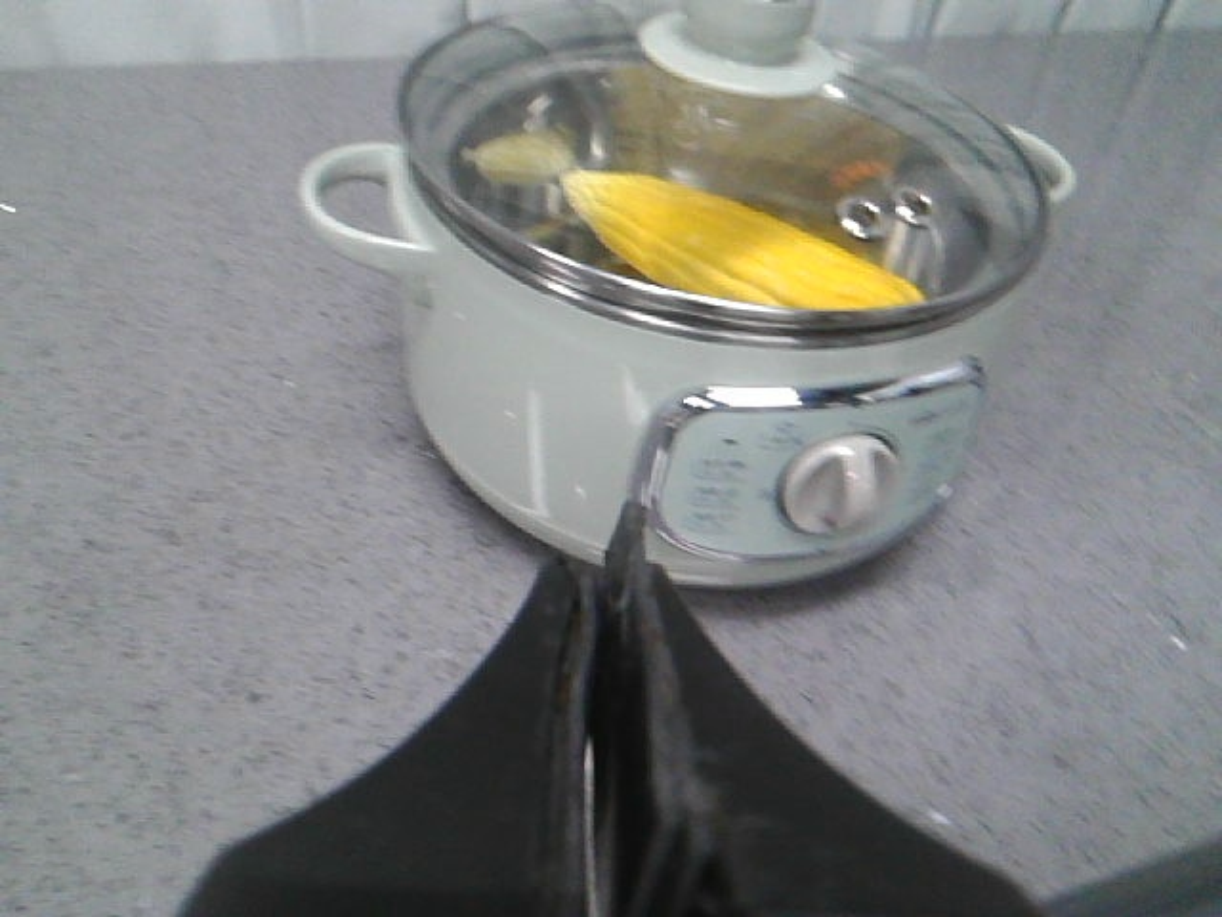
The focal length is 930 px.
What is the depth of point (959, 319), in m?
0.286
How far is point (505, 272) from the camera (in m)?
0.285
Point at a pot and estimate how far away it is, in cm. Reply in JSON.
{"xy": [783, 438], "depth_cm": 28.5}
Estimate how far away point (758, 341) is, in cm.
26.9
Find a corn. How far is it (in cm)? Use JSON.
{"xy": [694, 239], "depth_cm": 39.5}
